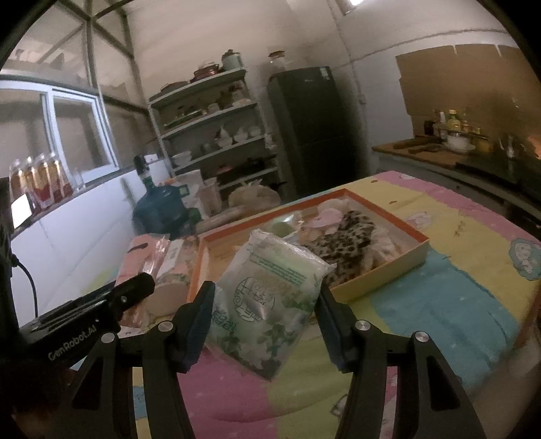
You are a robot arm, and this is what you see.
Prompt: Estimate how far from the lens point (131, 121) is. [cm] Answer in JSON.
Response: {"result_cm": 149.1}

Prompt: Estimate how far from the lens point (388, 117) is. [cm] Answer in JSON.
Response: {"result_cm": 134.1}

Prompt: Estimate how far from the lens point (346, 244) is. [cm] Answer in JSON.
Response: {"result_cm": 20.8}

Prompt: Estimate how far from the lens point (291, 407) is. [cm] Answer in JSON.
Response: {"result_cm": 12.4}

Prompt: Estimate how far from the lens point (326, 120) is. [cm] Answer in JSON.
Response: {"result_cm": 166.1}

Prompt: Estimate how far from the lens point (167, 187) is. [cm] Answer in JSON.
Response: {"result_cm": 96.6}

